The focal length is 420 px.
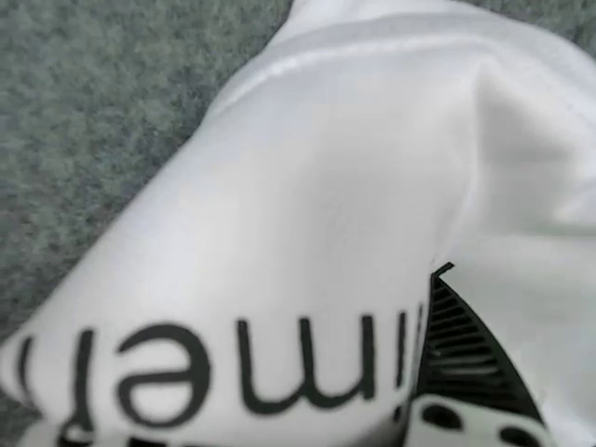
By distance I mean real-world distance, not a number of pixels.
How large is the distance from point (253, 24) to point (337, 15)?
0.073 feet

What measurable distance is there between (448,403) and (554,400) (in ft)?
0.326

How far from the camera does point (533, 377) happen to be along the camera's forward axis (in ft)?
0.501

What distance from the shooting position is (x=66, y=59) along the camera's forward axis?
0.324 feet

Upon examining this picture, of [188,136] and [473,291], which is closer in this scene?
[188,136]

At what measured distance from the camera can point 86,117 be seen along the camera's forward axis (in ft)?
0.336

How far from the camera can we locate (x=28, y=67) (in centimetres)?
9.8

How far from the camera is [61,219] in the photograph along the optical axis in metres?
0.107

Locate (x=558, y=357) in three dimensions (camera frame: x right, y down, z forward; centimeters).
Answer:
(9.7, 5.0, 15.2)

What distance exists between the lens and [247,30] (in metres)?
0.105

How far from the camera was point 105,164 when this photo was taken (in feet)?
0.347

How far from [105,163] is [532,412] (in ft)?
0.358

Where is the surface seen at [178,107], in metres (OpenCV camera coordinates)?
(-0.027, -0.028, 0.106)

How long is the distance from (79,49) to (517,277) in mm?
146

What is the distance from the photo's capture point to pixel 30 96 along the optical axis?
99 mm

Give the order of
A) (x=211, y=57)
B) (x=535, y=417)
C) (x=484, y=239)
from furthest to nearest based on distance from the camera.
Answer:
(x=484, y=239) → (x=211, y=57) → (x=535, y=417)

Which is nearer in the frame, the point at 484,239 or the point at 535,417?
the point at 535,417

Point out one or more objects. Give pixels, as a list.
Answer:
- white shirt (326, 214)
